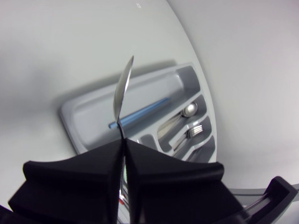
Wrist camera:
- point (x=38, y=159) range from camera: 144 millimetres
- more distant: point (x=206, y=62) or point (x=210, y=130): point (x=206, y=62)
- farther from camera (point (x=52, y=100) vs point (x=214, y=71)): point (x=214, y=71)
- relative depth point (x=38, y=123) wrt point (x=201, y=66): -449 millimetres
